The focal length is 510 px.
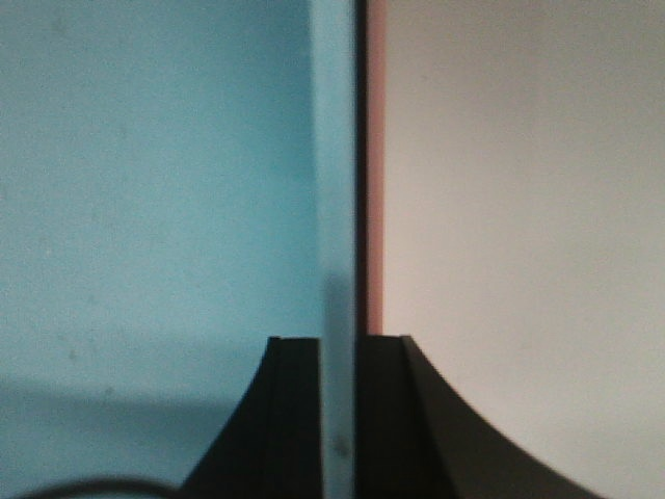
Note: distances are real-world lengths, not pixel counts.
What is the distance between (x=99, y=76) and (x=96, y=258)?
6.8 centimetres

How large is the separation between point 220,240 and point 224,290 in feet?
0.064

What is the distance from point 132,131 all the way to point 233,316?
0.078m

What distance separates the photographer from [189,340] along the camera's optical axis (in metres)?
0.199

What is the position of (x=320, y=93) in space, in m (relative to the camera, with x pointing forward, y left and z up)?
(0.106, 0.002, 0.029)

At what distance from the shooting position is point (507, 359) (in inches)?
8.52

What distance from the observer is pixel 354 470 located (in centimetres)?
7.8

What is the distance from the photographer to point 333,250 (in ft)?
0.374

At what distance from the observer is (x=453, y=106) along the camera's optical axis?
0.665 ft

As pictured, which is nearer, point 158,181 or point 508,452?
point 508,452

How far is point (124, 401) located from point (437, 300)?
5.44 inches

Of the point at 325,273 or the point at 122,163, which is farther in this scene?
the point at 122,163

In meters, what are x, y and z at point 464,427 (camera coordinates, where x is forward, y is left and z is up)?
(0.081, -0.021, -0.030)

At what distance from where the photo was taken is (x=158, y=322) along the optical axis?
197 millimetres

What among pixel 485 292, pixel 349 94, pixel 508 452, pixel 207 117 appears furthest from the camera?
pixel 485 292

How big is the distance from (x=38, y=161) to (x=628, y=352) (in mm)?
242

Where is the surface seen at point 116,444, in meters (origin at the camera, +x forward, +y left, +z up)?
(0.227, 0.094, -0.093)

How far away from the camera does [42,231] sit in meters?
0.204

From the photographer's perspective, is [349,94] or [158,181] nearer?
[349,94]

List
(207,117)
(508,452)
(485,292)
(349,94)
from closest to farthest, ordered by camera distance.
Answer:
(508,452) → (349,94) → (207,117) → (485,292)

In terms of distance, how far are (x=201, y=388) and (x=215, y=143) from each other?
10.1 centimetres

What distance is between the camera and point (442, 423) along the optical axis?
0.266 ft

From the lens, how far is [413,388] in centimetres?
9.3
